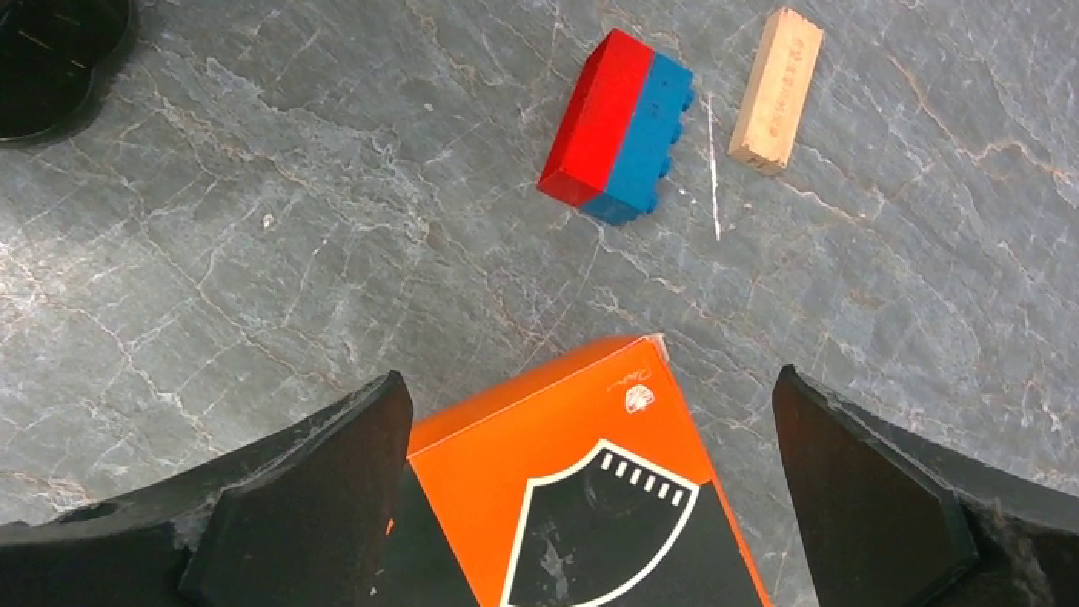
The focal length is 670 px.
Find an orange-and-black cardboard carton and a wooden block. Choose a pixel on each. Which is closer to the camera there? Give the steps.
Orange-and-black cardboard carton: at (571, 567), depth ≈ 21.4 cm
Wooden block: at (761, 142), depth ≈ 30.0 cm
Depths: 21.4 < 30.0
Closer to the camera: orange-and-black cardboard carton
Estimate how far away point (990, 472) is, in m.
0.090
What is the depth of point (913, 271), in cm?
34.8
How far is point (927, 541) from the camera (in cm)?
8.1
